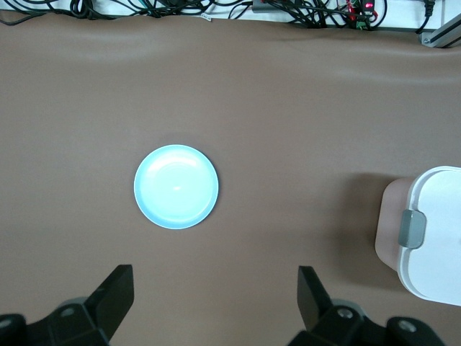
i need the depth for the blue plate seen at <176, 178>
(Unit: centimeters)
62.7 centimeters
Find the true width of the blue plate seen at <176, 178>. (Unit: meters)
0.185 meters
